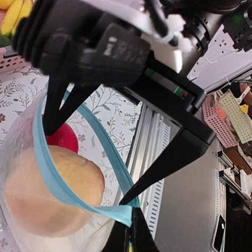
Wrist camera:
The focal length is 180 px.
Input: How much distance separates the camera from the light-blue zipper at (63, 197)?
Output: 10.1 cm.
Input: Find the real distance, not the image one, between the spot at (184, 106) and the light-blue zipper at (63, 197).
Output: Roughly 9.3 cm.
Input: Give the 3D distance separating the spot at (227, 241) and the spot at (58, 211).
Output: That's roughly 84.5 cm.
